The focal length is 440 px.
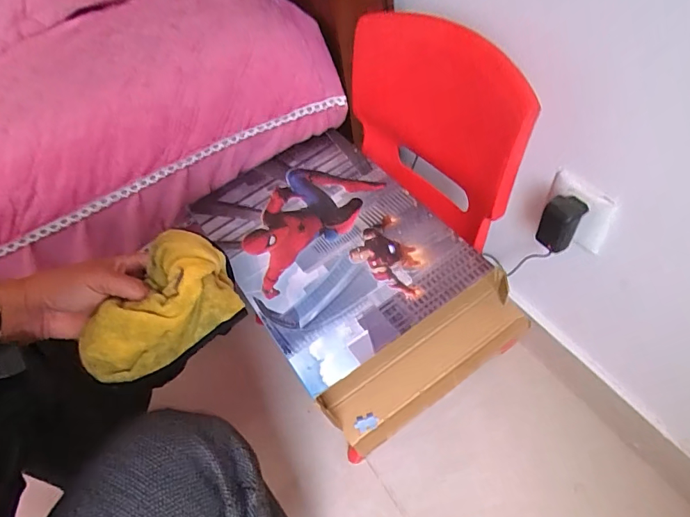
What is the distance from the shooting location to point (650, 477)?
62.8cm

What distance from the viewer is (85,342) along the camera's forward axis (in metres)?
0.374

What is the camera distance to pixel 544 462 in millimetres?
664

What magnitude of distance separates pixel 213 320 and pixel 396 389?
0.220 metres

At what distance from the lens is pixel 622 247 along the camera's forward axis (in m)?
0.756

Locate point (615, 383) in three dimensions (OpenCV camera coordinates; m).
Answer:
(0.404, 0.187, 0.648)

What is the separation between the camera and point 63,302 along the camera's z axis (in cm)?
37.9

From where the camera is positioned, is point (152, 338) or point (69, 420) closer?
point (152, 338)

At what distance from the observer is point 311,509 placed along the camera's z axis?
0.668m

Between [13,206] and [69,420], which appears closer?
[69,420]

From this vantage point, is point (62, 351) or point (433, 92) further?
point (433, 92)

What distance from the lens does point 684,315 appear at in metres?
0.746

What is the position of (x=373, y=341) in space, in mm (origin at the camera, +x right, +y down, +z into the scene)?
(32, 92, 484)

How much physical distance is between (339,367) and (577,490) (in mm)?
451

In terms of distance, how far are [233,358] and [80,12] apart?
61.2 cm

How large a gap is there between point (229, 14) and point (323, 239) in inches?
13.09

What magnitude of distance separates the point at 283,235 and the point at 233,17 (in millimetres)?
297

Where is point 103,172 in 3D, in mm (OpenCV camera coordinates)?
(-292, -103, 553)

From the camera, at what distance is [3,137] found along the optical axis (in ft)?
1.812

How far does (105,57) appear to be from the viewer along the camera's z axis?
0.618 meters

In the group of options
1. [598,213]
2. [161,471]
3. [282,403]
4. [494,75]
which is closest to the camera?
[161,471]

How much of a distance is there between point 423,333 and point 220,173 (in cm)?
36.4

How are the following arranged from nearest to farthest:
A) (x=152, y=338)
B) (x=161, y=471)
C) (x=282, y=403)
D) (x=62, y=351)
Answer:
(x=161, y=471), (x=152, y=338), (x=62, y=351), (x=282, y=403)
